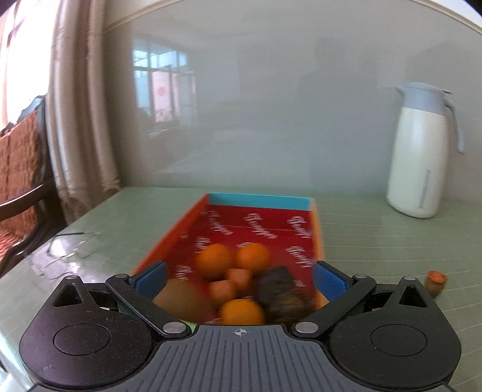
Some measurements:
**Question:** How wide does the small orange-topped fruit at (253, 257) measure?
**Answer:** 1.5 inches

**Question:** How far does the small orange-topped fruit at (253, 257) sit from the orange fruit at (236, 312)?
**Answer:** 3.2 inches

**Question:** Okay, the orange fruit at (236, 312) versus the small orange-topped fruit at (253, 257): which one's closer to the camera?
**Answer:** the orange fruit

